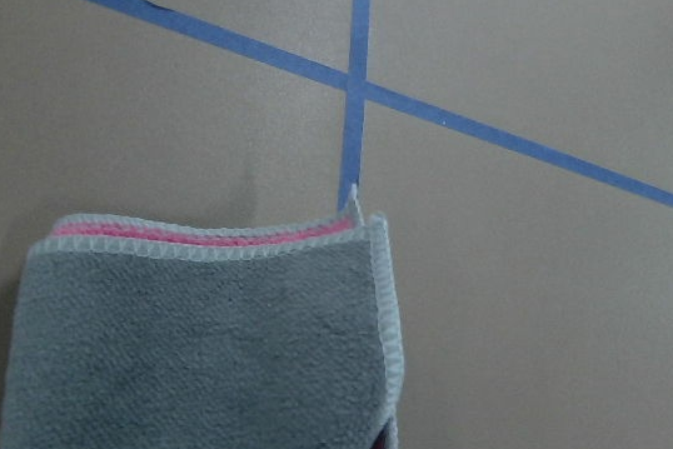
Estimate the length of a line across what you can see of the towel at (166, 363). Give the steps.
Real size ≈ 12.3 cm
Opposite edges: (10, 363), (402, 363)
Size in the image = 402 - 10 = 392 px
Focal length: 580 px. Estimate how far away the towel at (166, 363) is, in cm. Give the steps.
Depth = focal length · real size / size in the image = 580 · 12.3 / 392 = 18.2 cm
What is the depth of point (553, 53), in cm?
36.4
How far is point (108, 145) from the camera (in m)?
0.22
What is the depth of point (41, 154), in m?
0.21
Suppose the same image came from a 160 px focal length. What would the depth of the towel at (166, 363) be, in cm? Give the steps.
Depth = focal length · real size / size in the image = 160 · 12.3 / 392 = 5.0 cm
